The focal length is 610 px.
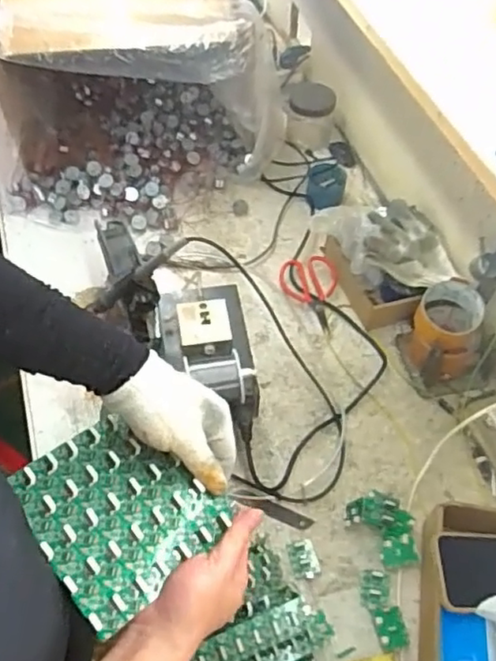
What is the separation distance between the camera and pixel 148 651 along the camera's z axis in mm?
423

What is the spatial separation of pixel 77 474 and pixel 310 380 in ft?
1.298

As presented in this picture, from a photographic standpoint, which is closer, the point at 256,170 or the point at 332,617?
the point at 332,617

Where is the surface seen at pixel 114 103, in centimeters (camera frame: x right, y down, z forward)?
(-23.3, -39.7, 108.0)

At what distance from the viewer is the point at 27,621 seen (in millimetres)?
402

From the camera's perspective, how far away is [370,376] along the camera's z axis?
0.821 meters

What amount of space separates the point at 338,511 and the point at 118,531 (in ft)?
1.088

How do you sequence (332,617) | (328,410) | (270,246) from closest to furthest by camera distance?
(332,617)
(328,410)
(270,246)

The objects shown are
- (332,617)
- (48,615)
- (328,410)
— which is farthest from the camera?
(328,410)

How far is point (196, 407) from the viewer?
47.7 centimetres

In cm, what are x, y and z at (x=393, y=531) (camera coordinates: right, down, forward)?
(16.8, 23.2, 68.9)

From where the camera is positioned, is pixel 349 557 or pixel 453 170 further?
pixel 453 170

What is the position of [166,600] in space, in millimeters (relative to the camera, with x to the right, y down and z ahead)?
(-59, 199, 441)

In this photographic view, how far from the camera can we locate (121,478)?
49.4cm

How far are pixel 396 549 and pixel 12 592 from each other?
0.436m

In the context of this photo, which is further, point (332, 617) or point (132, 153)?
point (132, 153)

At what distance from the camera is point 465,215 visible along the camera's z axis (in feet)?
2.643

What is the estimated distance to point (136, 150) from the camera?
3.339ft

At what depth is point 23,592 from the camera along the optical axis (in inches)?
16.01

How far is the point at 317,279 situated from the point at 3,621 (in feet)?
2.090

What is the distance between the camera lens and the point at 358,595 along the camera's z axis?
2.168ft

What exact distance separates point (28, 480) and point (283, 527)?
33.1cm

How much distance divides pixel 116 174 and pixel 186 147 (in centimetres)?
13.5
